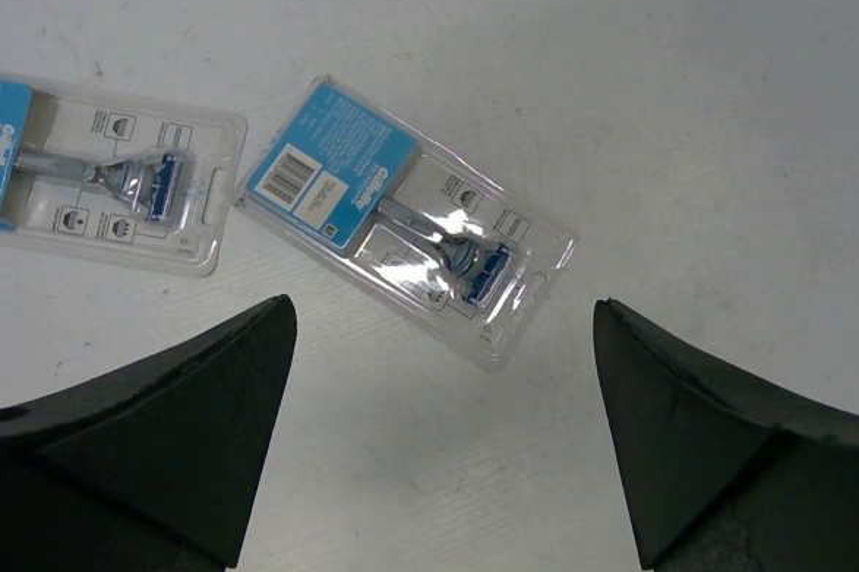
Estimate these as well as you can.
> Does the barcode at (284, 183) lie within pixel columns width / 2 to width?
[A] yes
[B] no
B
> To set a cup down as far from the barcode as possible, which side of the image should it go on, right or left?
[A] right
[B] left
A
